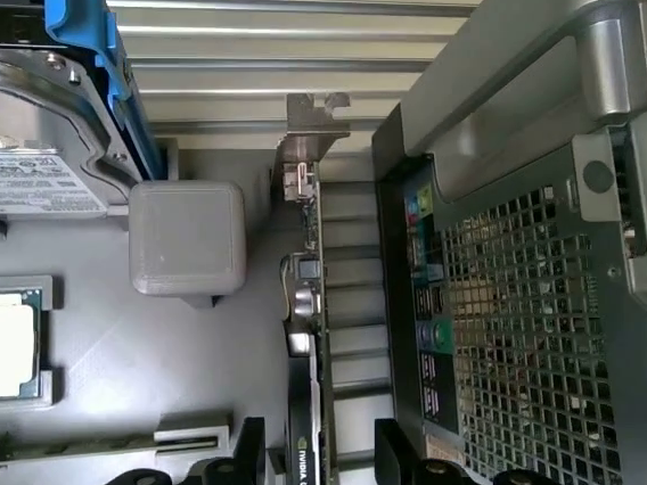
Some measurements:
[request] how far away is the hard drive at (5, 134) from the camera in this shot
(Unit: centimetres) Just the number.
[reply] 13.3
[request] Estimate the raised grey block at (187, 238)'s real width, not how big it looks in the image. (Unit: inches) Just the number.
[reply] 1.1
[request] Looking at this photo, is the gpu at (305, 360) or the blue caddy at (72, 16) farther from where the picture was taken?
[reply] gpu
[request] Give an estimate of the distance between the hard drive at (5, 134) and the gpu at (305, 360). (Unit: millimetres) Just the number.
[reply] 124
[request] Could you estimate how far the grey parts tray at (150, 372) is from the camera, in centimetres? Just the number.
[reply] 23.7
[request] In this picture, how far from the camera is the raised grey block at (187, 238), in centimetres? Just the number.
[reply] 11.0
